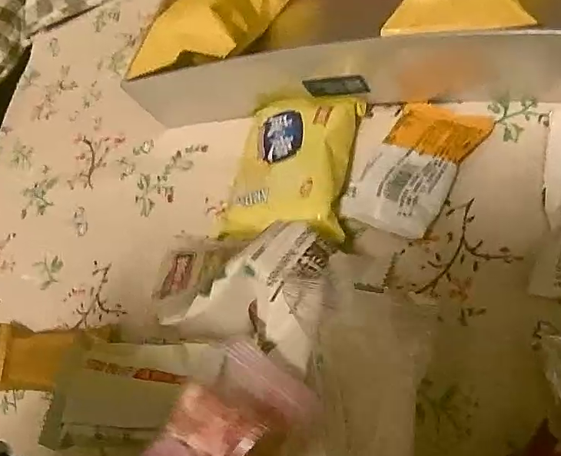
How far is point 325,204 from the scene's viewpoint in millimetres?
243

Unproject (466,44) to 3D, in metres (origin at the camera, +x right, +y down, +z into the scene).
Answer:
(0.073, -0.079, 0.223)

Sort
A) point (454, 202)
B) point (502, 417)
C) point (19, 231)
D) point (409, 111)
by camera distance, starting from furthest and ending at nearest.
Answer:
1. point (19, 231)
2. point (409, 111)
3. point (454, 202)
4. point (502, 417)

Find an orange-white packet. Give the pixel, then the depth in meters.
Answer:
[416, 165], 0.239 meters

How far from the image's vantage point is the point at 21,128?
437 mm

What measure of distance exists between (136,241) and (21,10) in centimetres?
36.9

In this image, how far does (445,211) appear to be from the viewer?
23.7 cm

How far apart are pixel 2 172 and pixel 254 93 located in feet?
0.800

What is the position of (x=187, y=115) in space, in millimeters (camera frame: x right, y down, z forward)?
(-55, -67, 331)

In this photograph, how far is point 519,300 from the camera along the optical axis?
0.661 ft

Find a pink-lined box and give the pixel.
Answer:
(378,65)

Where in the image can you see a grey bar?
[109, 396]

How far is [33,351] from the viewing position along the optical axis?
30.4 cm

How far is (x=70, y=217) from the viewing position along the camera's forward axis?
35.5 cm

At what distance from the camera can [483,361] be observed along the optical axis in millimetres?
199

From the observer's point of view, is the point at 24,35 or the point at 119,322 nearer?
the point at 119,322

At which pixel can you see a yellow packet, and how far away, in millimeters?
(293,173), 253 millimeters

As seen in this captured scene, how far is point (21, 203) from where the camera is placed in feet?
1.280

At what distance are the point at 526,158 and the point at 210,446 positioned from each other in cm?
17.1

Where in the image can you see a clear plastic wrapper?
(370,373)

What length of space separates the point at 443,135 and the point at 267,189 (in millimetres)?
81

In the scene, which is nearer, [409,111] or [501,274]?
[501,274]
